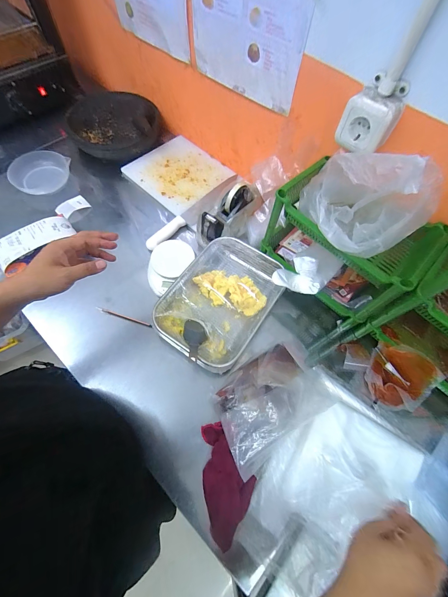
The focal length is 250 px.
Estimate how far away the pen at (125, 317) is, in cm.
59.6
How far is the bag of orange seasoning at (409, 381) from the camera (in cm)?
53.0
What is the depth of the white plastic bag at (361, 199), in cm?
40.3
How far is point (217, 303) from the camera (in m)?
0.56
